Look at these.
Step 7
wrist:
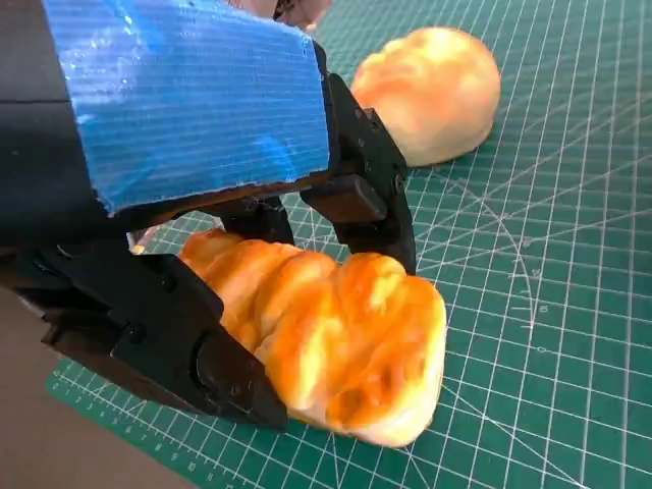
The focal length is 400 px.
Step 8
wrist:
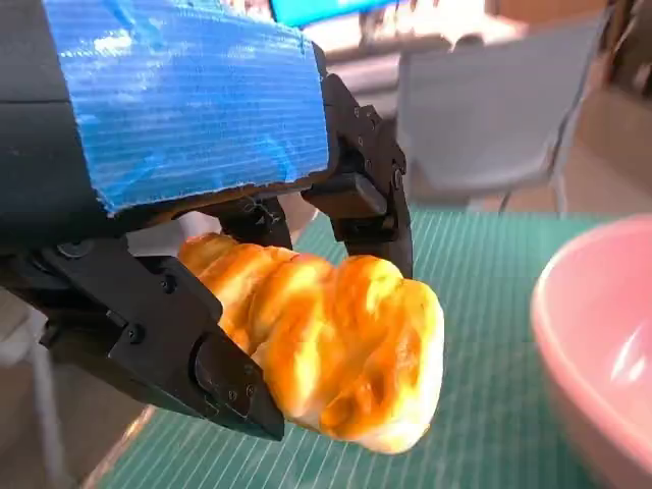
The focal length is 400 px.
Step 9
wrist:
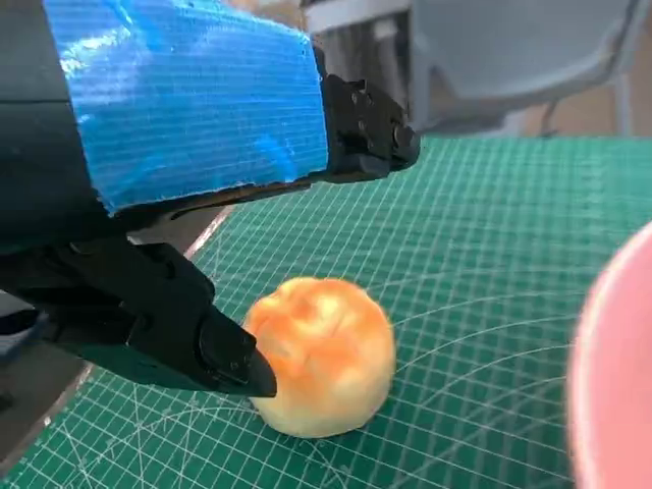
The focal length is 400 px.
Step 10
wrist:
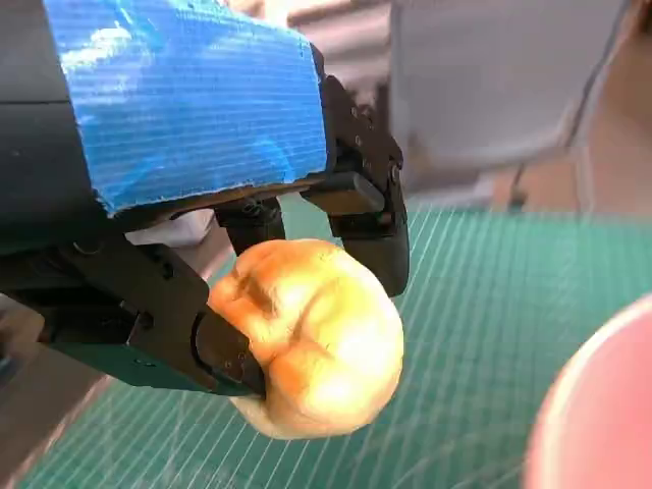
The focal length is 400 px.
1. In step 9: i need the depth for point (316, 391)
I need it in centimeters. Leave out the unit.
16.1
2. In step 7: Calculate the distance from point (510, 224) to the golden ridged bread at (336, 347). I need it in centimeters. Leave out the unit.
10.6
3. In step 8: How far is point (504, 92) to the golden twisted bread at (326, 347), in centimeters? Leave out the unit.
95.4
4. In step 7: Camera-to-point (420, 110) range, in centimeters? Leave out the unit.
18.3
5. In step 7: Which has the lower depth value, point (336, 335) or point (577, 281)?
point (336, 335)
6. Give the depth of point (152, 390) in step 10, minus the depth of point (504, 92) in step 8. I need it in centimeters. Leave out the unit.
-63.4
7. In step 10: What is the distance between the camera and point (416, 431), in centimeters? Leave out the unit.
20.3
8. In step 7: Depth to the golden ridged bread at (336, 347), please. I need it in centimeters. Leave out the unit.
11.4
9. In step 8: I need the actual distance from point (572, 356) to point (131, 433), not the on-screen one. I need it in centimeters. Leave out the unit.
29.6
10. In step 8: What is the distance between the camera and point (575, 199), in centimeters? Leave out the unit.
168.3
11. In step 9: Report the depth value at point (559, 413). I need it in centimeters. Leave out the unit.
16.9
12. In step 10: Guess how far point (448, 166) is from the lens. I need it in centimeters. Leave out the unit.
97.4
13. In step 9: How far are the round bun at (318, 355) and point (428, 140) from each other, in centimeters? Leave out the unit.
24.5
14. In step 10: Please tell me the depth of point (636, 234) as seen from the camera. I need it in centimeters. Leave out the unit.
28.4
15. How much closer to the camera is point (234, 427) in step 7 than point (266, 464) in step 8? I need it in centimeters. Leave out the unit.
9.1
